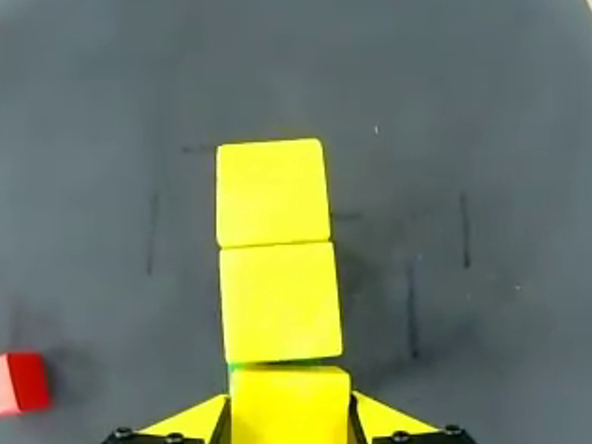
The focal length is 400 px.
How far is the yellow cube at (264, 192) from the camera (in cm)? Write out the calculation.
Real span ≈ 3.0 cm
Edge pixels: (216, 196), (326, 189)
Apparent span = √((326 - 216)² + (196 - 189)²) = 110 px
Distance = focal length × real span / apparent span = 400 × 3.0 / 110 = 10.9 cm
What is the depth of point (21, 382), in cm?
15.4
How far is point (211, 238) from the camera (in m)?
0.193
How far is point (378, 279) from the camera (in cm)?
19.1
